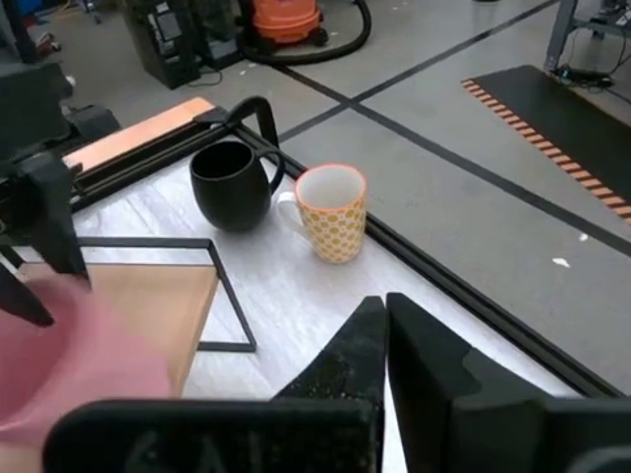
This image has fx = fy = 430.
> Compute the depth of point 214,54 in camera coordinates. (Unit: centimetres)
303.5 cm
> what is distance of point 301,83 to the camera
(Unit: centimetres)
275.4 cm
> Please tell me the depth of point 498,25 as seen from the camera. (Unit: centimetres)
301.7 cm
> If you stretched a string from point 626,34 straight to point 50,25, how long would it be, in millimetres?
4680 mm
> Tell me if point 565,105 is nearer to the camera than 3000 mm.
yep
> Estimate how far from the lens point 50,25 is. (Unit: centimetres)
413.0 cm
